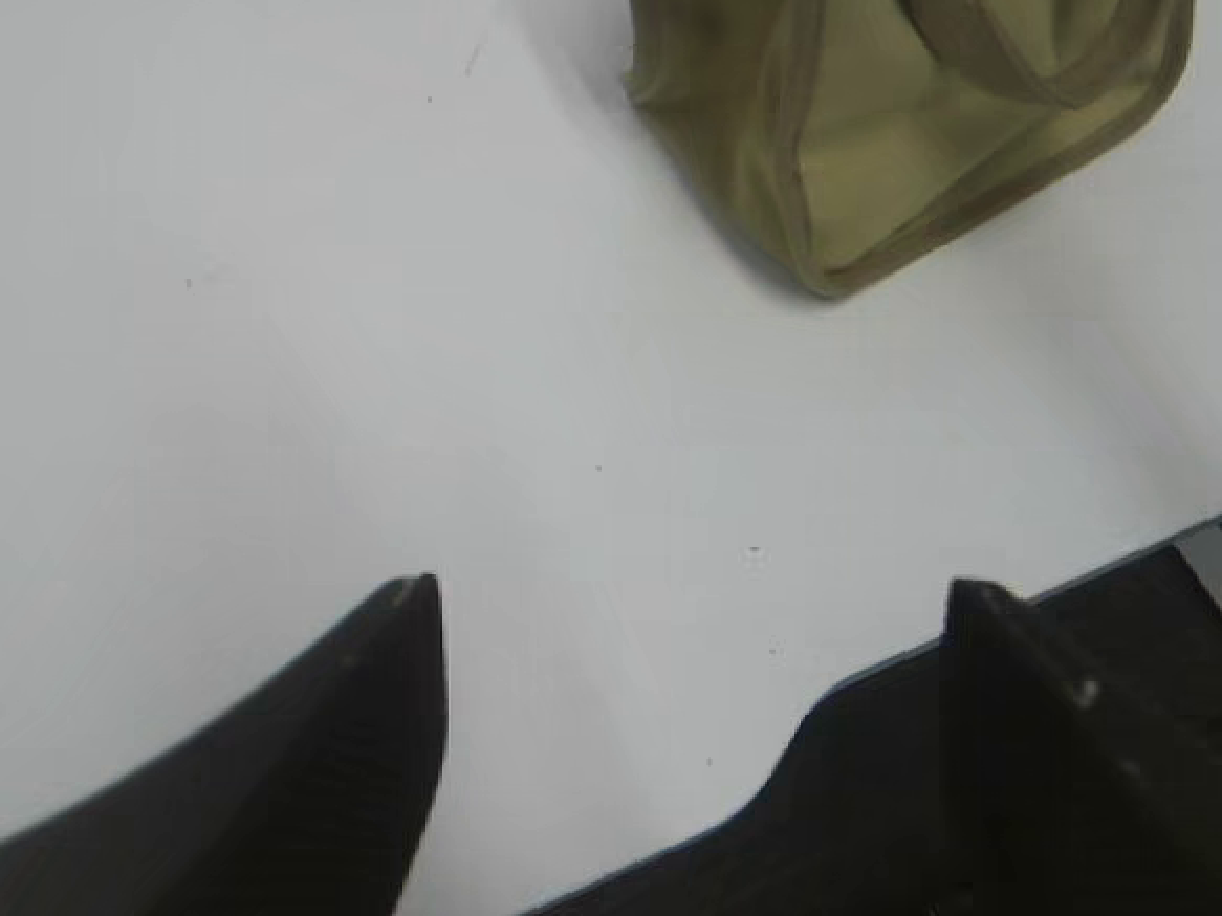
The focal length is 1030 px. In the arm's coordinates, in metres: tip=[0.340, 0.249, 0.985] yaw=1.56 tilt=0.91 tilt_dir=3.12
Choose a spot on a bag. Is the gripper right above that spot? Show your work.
Bag: at (864, 78)
Spot straight below the gripper: (667, 864)
Error right in the picture ≈ 0.063 m
Error up in the picture ≈ 0.226 m
Picture right, in the arm's axes = (cos(yaw), sin(yaw)) = (cos(1.56), sin(1.56)) = (0.011, 1.000)
Picture up, in the arm's axes = (-sin(yaw), cos(yaw)) = (-1.000, 0.011)
Move = error right × picture right + error up × picture up = 0.063 × (0.011, 1.000) + 0.226 × (-1.000, 0.011) = (-0.225, 0.065) m
Goal = tip + move = (0.340, 0.249) + (-0.225, 0.065) = (0.115, 0.314) m
Distance to move = √((-0.225)² + 0.065²) = 0.234 m
Lined up (within 0.02 m)? 0.234 ≥ 0.02, so no
